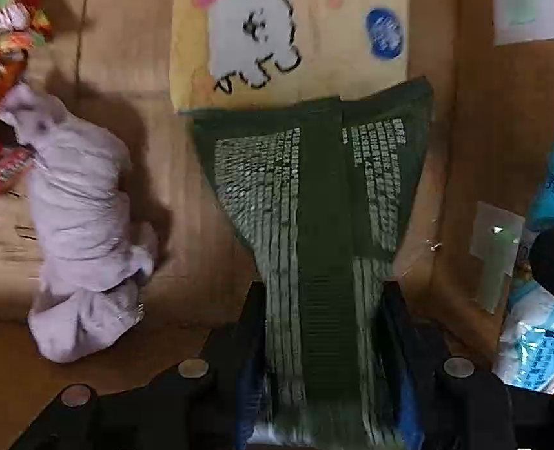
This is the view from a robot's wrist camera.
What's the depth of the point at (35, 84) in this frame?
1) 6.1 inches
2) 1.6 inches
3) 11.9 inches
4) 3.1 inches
1) 6.1 inches

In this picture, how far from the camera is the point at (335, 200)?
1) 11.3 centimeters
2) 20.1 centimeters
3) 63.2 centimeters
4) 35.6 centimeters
1) 11.3 centimeters

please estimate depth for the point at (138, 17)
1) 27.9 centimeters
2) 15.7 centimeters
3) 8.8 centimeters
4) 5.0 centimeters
2) 15.7 centimeters

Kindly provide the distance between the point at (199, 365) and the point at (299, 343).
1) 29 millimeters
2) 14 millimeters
1) 29 millimeters

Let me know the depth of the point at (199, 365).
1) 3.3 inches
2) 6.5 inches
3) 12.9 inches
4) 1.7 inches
1) 3.3 inches

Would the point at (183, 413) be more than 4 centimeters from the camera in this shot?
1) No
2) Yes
2) Yes

